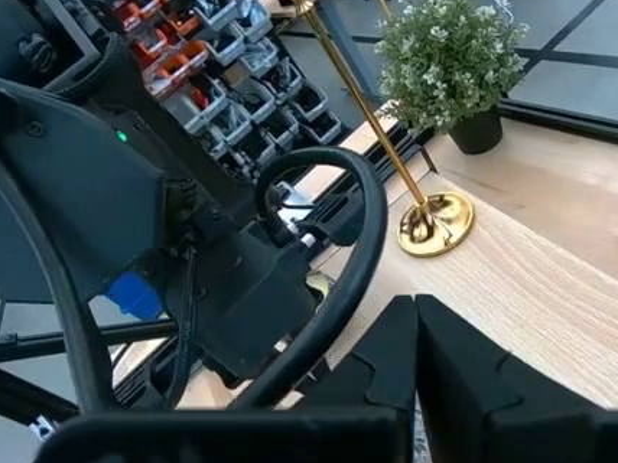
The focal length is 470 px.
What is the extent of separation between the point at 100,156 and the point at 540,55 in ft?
7.916

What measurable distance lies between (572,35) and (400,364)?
2.525 m

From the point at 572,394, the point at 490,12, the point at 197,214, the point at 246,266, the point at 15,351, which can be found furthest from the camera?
the point at 15,351

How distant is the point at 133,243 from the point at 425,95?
0.445 metres

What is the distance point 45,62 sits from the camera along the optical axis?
213mm

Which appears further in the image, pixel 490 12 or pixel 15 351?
pixel 15 351

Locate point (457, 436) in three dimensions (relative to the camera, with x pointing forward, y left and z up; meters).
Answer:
(0.069, -0.023, -0.031)

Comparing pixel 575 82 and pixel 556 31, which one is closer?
pixel 575 82

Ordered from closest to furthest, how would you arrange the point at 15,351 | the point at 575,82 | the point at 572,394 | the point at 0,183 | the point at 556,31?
1. the point at 572,394
2. the point at 0,183
3. the point at 15,351
4. the point at 575,82
5. the point at 556,31

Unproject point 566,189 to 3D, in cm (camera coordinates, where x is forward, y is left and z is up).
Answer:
(50.4, -29.6, 4.8)

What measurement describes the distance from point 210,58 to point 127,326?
5.706 ft

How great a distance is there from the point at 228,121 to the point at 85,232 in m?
2.167

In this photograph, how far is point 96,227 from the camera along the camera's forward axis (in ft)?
0.524

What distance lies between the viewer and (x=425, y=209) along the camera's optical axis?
0.376m

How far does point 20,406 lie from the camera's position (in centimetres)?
61.3

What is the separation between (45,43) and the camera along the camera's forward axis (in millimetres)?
214

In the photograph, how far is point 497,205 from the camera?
0.553 meters

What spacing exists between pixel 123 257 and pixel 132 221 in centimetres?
1.3

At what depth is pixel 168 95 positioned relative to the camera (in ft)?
6.981

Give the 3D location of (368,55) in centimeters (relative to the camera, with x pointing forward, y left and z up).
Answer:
(314.7, -41.5, 119.6)

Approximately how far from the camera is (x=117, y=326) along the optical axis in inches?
25.23

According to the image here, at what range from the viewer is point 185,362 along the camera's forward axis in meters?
0.243

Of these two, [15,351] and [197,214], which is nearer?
[197,214]
